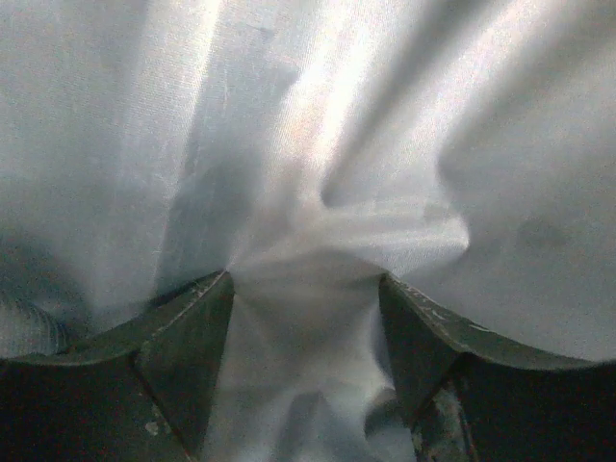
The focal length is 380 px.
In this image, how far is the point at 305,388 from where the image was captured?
0.517 feet

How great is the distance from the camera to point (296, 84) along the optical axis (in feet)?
0.365

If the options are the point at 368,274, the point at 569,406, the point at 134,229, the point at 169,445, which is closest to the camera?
the point at 569,406

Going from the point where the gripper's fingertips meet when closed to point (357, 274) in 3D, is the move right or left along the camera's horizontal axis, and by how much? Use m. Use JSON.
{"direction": "right", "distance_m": 0.020}

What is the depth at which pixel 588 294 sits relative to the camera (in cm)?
10.8

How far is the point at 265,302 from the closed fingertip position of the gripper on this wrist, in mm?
19

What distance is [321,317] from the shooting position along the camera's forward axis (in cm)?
14.8

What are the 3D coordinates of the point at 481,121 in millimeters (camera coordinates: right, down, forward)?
(52, -34, 114)

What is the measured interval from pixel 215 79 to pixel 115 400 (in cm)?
8.0

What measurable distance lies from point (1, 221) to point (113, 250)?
0.032m

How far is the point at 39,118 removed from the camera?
0.097m

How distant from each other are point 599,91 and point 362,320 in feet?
0.342

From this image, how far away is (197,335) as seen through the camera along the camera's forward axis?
10.7 centimetres

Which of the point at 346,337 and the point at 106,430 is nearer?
the point at 106,430

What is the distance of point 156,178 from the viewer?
0.348 ft

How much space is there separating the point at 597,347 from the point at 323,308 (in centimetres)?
8.6

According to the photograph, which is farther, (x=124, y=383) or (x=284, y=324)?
(x=284, y=324)

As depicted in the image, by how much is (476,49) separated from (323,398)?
0.140 metres

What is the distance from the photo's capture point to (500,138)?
11.2cm

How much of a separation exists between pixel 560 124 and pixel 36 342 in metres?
0.163

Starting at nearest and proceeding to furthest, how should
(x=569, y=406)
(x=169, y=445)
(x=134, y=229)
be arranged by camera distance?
(x=569, y=406) → (x=169, y=445) → (x=134, y=229)

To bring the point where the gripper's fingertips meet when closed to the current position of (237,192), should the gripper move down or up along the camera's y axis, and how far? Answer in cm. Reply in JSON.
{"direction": "up", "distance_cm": 3.3}

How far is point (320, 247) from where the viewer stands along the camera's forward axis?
0.137 m

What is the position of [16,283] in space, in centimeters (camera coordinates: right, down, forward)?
(-8.9, 1.5, 11.3)

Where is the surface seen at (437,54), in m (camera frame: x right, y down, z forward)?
(0.039, -0.055, 0.113)

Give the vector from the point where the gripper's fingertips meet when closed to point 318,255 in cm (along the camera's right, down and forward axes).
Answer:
(0.5, -1.2, -1.2)

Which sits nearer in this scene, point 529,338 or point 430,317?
point 430,317
